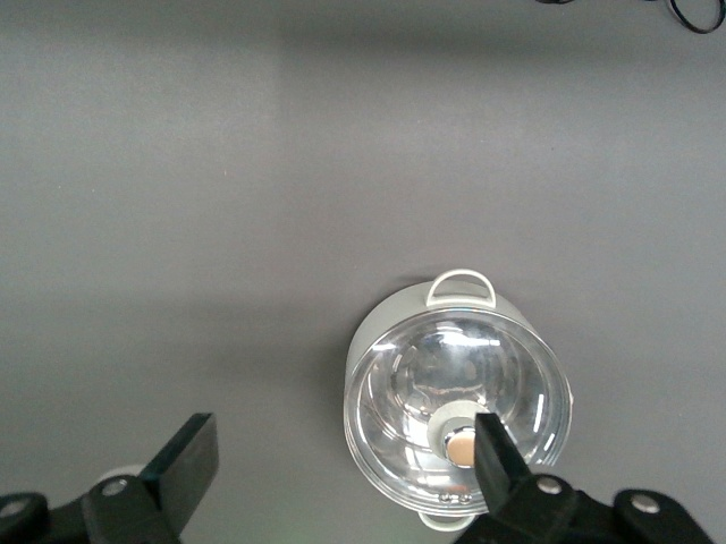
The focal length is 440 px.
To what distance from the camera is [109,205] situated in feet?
1.809

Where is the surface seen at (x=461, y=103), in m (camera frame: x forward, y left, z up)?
(0.526, -0.114, 0.204)

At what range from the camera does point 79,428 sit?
0.613m

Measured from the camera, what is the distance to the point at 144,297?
1.886 feet

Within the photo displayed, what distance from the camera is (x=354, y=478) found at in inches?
24.65

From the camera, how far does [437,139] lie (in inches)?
21.02

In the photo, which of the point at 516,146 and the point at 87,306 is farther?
the point at 87,306

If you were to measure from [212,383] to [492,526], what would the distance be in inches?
22.61

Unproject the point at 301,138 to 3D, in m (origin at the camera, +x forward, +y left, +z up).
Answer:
(0.535, 0.079, 0.165)

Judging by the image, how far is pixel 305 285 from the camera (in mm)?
570

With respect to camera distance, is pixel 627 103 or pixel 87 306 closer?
pixel 627 103

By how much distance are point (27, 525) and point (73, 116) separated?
0.577 meters

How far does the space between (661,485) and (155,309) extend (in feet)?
2.460

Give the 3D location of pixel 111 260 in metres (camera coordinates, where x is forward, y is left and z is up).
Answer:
(0.565, 0.330, 0.018)

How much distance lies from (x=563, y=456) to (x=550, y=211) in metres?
0.347

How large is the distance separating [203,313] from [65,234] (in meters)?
0.202

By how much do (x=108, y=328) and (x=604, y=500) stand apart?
732mm

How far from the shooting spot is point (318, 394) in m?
0.601

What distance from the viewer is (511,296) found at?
57.2 cm

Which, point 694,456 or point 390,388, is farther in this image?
point 694,456

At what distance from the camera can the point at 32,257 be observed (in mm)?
565
